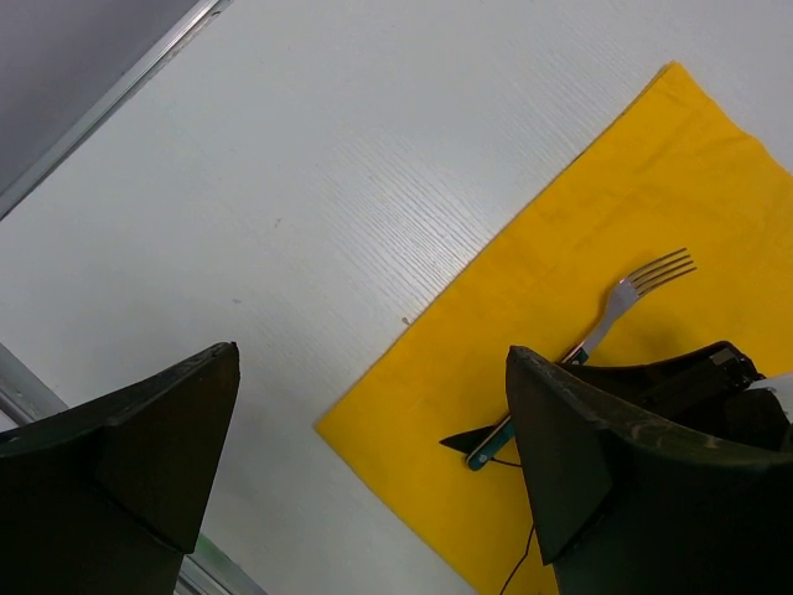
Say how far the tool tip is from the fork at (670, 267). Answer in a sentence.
I'd put it at 305 millimeters.
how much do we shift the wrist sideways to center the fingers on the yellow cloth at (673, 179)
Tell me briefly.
Close to 219 millimeters to the right.
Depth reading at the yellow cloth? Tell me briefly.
362 millimeters.
